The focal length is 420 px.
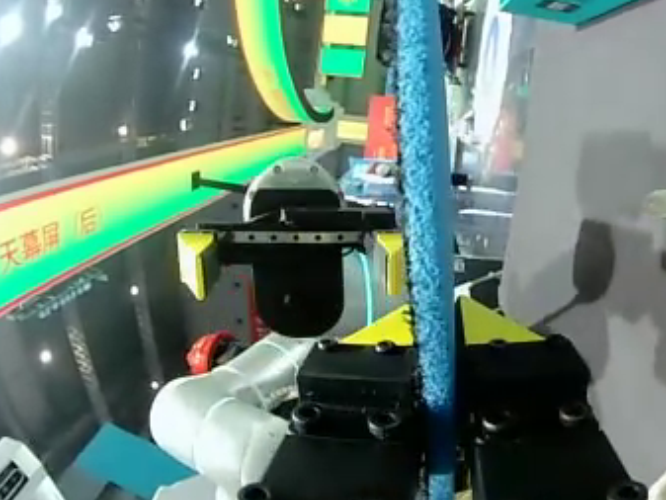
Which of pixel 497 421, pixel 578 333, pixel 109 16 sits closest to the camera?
pixel 497 421

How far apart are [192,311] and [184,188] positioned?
2.362 m

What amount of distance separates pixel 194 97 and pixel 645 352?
7.676 m

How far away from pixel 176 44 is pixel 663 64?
7.247 metres

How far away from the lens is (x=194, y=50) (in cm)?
650.3

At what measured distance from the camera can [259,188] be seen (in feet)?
0.983

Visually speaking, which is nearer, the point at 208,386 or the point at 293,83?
the point at 208,386

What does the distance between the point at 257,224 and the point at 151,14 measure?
6.809 metres

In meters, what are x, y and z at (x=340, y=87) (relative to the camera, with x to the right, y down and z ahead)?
(0.082, -3.064, 7.616)

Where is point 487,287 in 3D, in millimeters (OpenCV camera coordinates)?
(836, 229, 2223)

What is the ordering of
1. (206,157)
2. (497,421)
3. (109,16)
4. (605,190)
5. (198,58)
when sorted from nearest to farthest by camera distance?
(497,421), (605,190), (109,16), (198,58), (206,157)

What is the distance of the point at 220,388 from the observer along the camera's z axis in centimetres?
54.0

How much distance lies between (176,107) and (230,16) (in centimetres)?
201.9

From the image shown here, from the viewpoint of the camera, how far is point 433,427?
0.078m

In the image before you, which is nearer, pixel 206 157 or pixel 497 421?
pixel 497 421

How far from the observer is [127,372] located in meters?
6.629

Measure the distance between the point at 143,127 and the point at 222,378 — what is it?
6.617 m

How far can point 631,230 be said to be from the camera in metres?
0.377

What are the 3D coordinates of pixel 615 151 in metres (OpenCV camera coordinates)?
(0.339, -0.108, 0.414)

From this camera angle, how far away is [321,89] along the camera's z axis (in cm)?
769.4

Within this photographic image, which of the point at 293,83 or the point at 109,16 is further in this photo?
the point at 293,83

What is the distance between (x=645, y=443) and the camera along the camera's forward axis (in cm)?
30.2

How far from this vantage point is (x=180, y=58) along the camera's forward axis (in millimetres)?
6310
